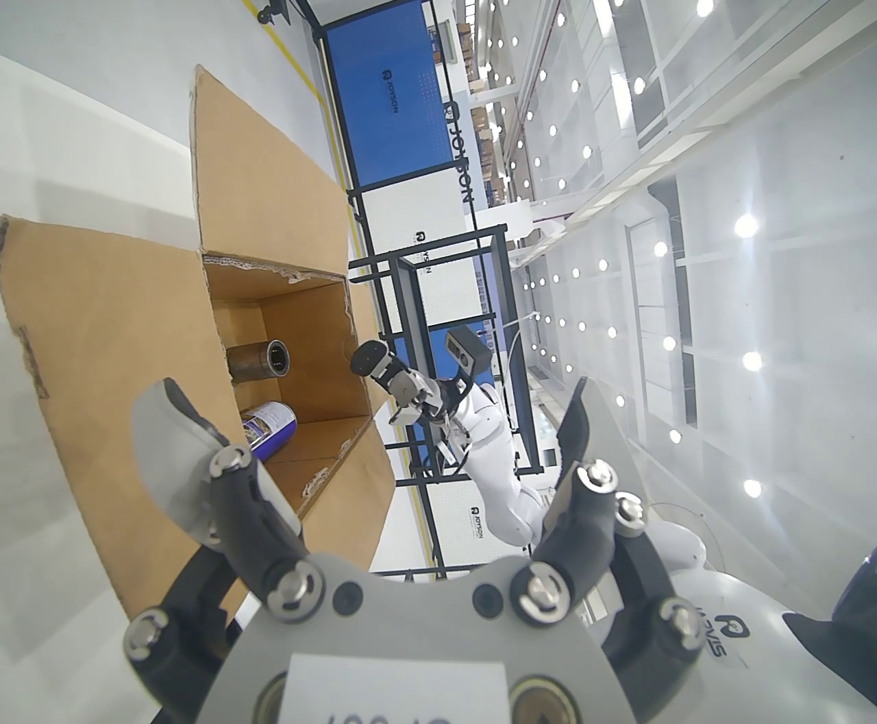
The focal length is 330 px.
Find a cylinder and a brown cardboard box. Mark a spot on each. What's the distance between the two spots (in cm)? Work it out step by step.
Cylinder: pixel (260, 360), depth ≈ 42.7 cm
Brown cardboard box: pixel (107, 315), depth ≈ 14.4 cm
Offset across the image ≈ 6.6 cm
Depth offset = 42.7 - 14.4 = 28.3 cm
Distance = √(offset across the image² + depth offset²) = √(6.6² + 28.3²) = 29.1 cm
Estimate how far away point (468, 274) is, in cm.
313.7
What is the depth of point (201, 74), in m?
0.20
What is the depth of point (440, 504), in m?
3.47
